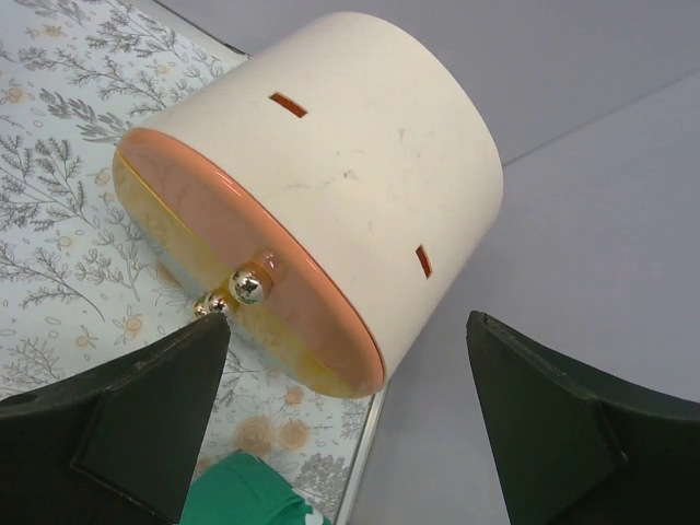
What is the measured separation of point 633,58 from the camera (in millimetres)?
365

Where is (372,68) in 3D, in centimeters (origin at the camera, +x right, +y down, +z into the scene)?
(1.3, -11.9, 25.7)

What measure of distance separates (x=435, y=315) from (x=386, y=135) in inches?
12.54

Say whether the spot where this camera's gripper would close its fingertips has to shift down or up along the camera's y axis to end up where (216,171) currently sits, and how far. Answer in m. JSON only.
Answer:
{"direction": "up", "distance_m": 0.063}

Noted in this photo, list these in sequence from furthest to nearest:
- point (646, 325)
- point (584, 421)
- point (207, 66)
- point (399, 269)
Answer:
point (207, 66) → point (646, 325) → point (399, 269) → point (584, 421)

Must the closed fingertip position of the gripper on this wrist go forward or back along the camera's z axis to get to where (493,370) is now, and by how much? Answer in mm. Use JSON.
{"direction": "back", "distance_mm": 28}

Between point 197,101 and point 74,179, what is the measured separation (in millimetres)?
244

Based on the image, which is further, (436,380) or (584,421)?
(436,380)

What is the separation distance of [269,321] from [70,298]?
0.213 meters

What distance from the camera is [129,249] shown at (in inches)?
15.72

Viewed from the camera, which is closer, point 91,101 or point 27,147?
point 27,147

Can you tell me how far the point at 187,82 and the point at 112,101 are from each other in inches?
3.08

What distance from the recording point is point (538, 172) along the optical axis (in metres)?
0.476

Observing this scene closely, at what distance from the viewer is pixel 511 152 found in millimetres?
520

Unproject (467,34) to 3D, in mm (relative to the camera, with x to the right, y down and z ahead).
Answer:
(109, -217, 398)

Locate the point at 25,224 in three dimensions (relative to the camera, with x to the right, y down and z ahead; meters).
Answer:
(-0.280, -0.037, 0.366)

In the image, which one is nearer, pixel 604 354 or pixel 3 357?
pixel 604 354

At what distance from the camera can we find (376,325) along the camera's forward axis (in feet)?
0.758

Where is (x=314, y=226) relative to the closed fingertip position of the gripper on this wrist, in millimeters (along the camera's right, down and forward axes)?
(-16, -39, 60)

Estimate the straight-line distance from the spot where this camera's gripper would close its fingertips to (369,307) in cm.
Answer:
7.9

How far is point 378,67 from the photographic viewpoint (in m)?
0.259

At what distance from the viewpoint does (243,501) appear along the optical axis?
342mm

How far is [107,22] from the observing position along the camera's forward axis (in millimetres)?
426

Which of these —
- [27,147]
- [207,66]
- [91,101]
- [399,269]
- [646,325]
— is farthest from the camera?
[207,66]

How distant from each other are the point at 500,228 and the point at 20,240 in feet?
1.549

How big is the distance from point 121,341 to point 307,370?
0.194m

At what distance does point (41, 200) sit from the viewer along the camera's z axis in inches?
14.71
